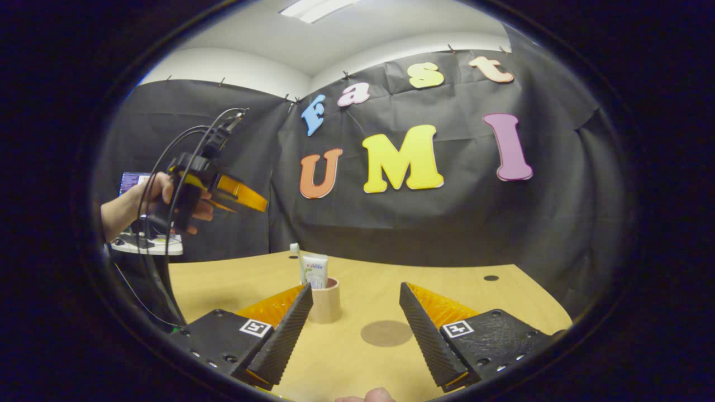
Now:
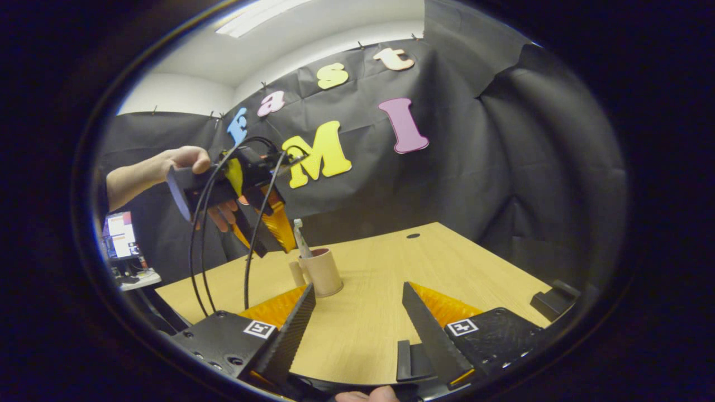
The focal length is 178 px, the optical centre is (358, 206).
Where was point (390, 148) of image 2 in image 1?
[491, 171]
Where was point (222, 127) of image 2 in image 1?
[296, 111]
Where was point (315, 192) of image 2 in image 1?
[393, 203]
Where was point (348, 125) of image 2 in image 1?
[444, 134]
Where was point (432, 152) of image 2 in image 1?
[531, 185]
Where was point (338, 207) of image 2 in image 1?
[416, 228]
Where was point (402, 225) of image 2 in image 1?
[481, 263]
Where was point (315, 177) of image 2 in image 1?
[396, 186]
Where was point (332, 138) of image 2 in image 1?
[425, 145]
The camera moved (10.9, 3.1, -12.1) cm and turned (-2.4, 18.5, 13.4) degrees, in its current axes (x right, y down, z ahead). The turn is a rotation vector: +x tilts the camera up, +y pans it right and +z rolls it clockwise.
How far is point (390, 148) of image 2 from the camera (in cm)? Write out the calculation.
Match in image 1: (491, 171)
Lens distortion: too large to triangulate
Depth: about 70.6 cm
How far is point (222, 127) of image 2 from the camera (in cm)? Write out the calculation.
Match in image 1: (296, 111)
Lens distortion: too large to triangulate
Depth: about 109.3 cm
